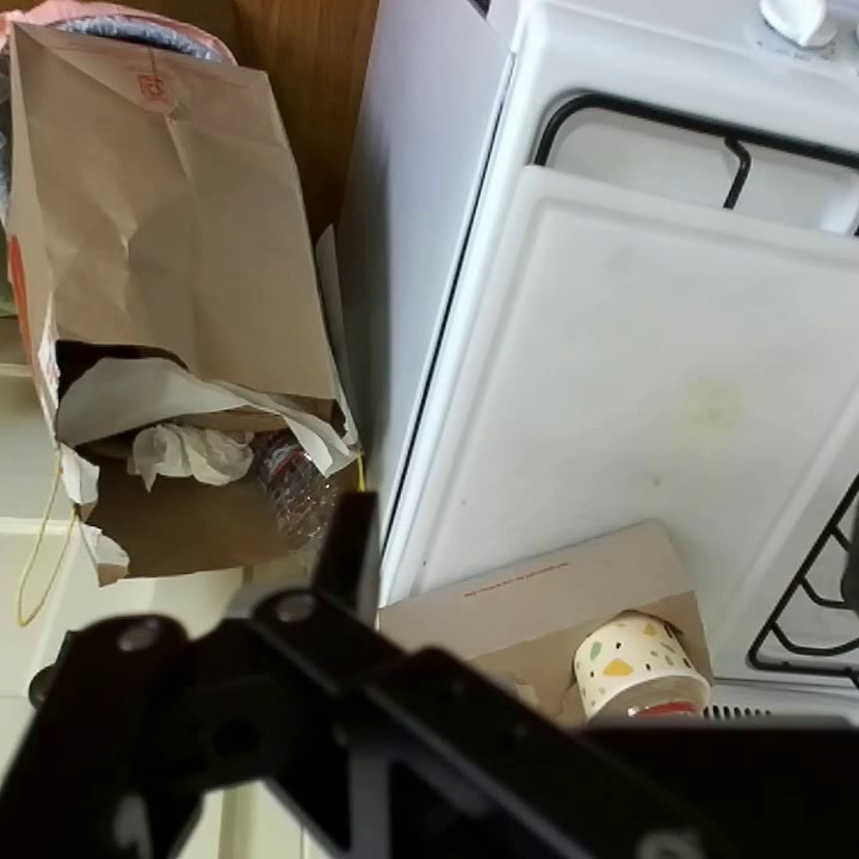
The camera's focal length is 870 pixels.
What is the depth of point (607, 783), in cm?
7.6
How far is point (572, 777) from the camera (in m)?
0.08
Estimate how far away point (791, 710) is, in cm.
81.9
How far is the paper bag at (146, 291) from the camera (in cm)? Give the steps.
Real size ≈ 23.5 cm
Edge pixels: (22, 319), (311, 255)
Size in pixels = √((311 - 22)² + (319 - 255)²) = 296 px
Depth = focal length · real size / size in pixels = 870 · 23.5 / 296 = 69.1 cm
